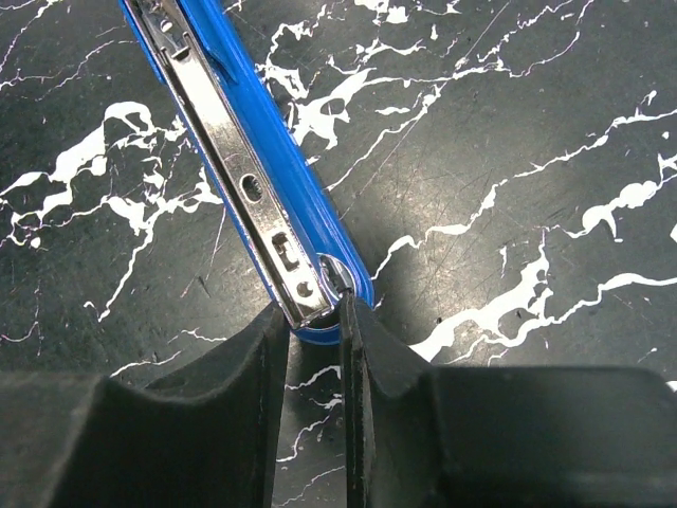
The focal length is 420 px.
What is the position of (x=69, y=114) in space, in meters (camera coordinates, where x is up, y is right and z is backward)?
(0.060, -0.113, -0.172)

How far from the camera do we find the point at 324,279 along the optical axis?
13.6 cm

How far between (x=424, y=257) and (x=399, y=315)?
2.4cm

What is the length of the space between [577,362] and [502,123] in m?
0.093

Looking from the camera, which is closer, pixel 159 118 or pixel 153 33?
pixel 153 33

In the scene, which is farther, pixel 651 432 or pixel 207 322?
pixel 207 322

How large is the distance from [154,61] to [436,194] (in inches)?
4.37

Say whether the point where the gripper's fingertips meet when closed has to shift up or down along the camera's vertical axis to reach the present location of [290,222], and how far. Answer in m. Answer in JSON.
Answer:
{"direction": "up", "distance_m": 0.028}

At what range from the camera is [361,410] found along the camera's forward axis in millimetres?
94

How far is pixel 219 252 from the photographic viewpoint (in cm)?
16.7

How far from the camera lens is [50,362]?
0.579 ft

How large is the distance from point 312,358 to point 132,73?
136 mm

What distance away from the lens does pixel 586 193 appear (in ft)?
0.496

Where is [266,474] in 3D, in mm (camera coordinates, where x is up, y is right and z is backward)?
(-50, -17, -95)

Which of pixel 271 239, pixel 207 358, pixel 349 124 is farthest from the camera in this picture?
pixel 349 124

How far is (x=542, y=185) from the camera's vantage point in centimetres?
15.3

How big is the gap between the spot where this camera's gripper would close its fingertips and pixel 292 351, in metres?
0.028

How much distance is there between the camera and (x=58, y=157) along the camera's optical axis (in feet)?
0.566

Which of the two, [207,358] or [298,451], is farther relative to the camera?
[298,451]

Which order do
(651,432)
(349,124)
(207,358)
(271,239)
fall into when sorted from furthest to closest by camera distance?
1. (349,124)
2. (271,239)
3. (207,358)
4. (651,432)

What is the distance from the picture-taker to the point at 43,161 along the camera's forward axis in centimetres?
17.4

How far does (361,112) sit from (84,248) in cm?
12.7

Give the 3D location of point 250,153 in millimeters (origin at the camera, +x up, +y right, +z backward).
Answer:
(34, -29, -135)

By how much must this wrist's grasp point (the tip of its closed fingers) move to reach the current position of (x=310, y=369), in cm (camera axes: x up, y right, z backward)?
(-2.7, -0.3, -1.5)

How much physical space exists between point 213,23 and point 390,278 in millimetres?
114

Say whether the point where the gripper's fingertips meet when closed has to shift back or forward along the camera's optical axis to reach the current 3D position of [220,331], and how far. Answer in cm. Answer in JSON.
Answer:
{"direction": "forward", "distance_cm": 1.9}

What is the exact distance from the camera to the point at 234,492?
0.072m
